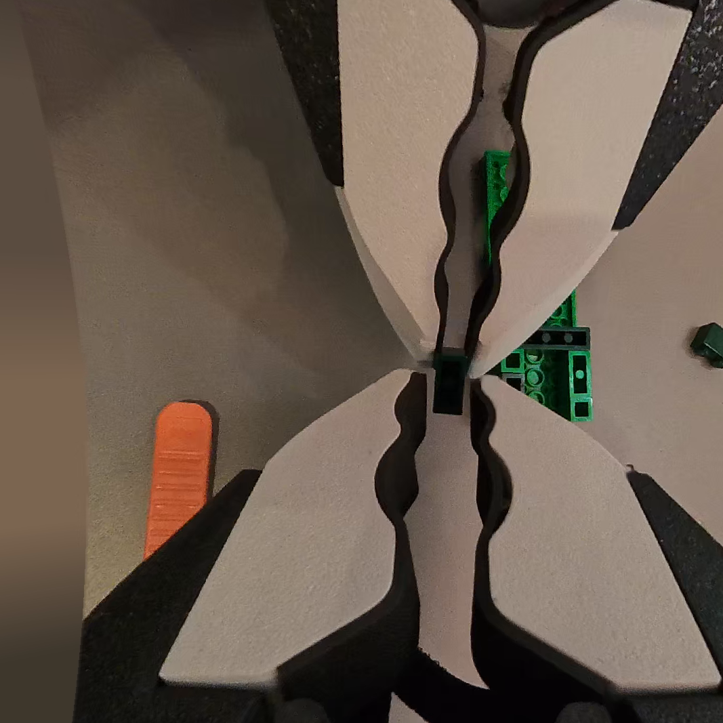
Query: hey which is further back, the spot at (165, 108) or the spot at (347, 418)
Result: the spot at (165, 108)
Query: Measure the spot at (602, 555) to the spot at (420, 223), straight line.
Result: 8.3 cm
Query: How far from the camera would you say the spot at (189, 123) is?
Result: 19.7 cm
Query: By how much does the camera's distance to the spot at (184, 463) exceed its distance to the spot at (420, 223)?
Result: 4.6 cm
Query: In this picture, how far from the camera is the spot at (602, 555)?
Result: 7.1 cm
Query: Using depth, how far is the spot at (717, 68) from the spot at (189, 123)?
Result: 15.5 cm
Query: What's the straight distance from the spot at (347, 418) over to the spot at (184, 463)?
Result: 8.3 cm
